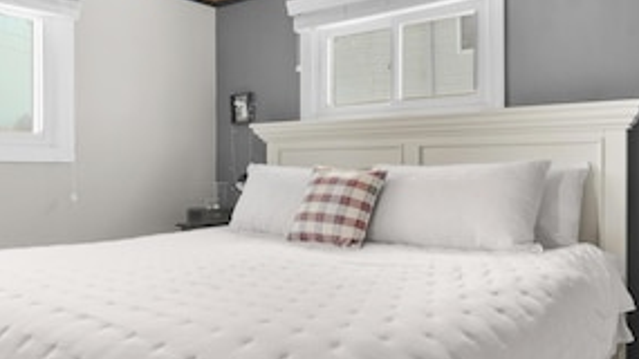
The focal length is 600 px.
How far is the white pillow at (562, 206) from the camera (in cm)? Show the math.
Edge pixels: (568, 166), (555, 248)
Real size ≈ 33.8 cm
Size in the image = √((568 - 555)² + (248 - 166)²) = 83 px
Distance from the camera = focal length · real size / size in the image = 600 · 33.8 / 83 = 244.3 cm
